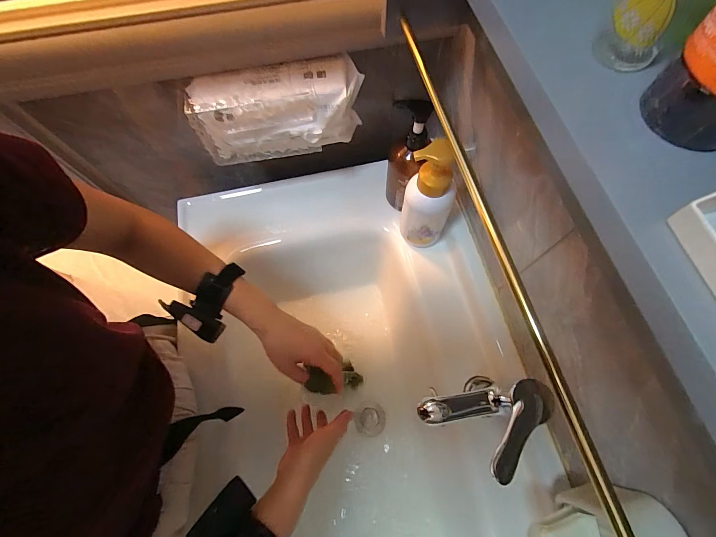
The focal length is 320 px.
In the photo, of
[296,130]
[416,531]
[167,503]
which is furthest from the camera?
[416,531]

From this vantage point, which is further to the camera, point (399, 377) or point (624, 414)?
point (399, 377)

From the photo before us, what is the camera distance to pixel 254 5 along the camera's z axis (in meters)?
0.383

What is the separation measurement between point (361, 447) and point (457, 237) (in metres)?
0.408

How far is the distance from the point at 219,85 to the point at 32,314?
1.100ft

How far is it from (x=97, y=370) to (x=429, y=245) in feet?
1.576

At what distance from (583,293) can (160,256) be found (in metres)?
0.463

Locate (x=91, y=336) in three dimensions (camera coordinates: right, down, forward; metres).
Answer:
(-0.263, 0.067, 0.322)

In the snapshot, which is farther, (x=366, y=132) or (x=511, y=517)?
(x=366, y=132)

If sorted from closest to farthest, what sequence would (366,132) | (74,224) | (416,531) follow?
(74,224)
(416,531)
(366,132)

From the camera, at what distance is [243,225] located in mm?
626

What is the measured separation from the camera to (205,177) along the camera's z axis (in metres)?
0.663

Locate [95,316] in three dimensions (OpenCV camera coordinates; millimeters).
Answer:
(-260, 47, 323)

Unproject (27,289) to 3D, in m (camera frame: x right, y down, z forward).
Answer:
(-0.289, 0.018, 0.285)

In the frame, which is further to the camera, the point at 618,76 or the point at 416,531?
the point at 416,531

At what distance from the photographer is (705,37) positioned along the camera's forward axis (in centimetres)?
13.6

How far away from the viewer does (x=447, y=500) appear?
1.778 ft

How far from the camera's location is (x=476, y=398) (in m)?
0.385

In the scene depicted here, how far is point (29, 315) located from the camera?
29.0 centimetres

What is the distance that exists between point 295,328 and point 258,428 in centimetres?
16.4

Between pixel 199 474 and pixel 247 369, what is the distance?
0.145 metres

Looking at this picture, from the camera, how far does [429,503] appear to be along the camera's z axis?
54.7 centimetres

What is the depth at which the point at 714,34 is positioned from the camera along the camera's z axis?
13.2cm
